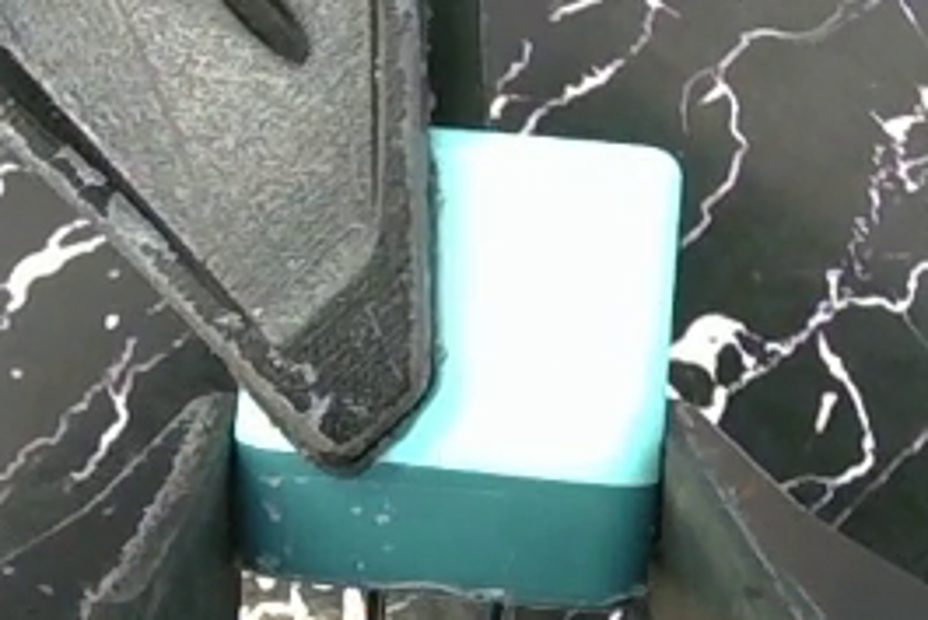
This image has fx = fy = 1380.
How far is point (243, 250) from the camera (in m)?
0.119
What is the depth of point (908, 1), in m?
0.410
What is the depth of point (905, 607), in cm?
9.0
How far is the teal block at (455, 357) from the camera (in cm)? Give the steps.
True size: about 4.3 cm
Edge pixels: (435, 586), (476, 136)
Size in pixels = sqrt((476 - 435)^2 + (586 - 136)^2) = 452 px
Distance from the camera = focal length * true size / size in pixels = 1380 * 4.3 / 452 = 13.1 cm
